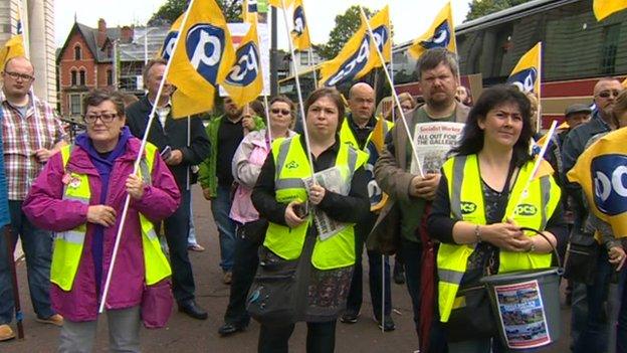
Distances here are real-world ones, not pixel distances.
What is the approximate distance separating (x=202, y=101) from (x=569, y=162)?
2723mm

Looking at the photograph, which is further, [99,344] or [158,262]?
[99,344]

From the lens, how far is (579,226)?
13.1 ft

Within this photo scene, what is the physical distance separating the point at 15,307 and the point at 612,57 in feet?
30.6

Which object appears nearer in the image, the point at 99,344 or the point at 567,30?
the point at 99,344

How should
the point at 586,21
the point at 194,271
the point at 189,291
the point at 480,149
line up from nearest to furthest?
1. the point at 480,149
2. the point at 189,291
3. the point at 194,271
4. the point at 586,21

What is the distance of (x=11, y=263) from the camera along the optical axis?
4547 millimetres

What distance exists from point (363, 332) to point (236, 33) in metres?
5.42

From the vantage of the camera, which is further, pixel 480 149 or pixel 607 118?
pixel 607 118

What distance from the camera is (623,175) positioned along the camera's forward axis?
3.09 meters

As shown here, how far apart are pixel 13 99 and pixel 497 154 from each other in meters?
3.69

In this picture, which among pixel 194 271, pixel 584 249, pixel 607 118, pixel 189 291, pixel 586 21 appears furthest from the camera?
pixel 586 21

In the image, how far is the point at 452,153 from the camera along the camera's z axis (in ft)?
10.4

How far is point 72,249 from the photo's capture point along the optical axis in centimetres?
315

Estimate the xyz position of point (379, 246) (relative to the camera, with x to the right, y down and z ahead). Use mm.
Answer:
(408, 436, 3797)

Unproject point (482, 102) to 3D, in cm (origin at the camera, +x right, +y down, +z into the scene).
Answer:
(82, -36, 297)

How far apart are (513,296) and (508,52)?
11.2 meters

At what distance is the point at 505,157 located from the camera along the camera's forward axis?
295 cm

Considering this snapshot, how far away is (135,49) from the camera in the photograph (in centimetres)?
7544

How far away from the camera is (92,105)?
10.7 feet

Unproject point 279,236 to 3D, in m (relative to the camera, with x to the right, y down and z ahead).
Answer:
(-0.18, 0.33, 3.33)

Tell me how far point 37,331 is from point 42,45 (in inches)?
928

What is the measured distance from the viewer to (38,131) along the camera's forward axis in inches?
191
